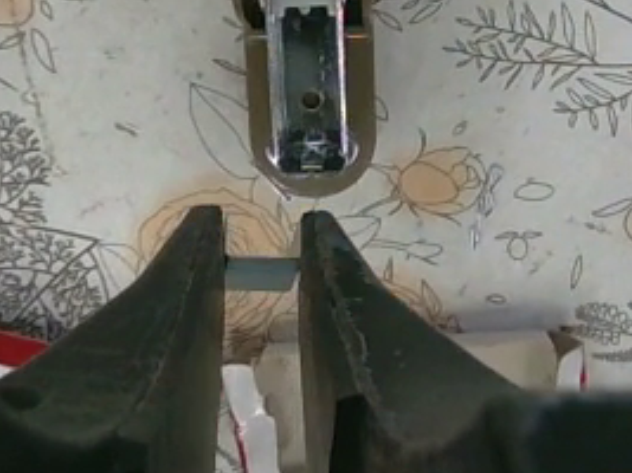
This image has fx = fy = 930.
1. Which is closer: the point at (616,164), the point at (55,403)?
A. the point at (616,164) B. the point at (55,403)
B. the point at (55,403)
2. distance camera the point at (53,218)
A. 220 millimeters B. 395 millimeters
A. 220 millimeters
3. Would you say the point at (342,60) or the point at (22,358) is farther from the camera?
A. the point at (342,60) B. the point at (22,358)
B. the point at (22,358)
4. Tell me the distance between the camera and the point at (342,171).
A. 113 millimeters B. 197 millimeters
B. 197 millimeters
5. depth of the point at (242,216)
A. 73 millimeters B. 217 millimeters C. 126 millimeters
B. 217 millimeters
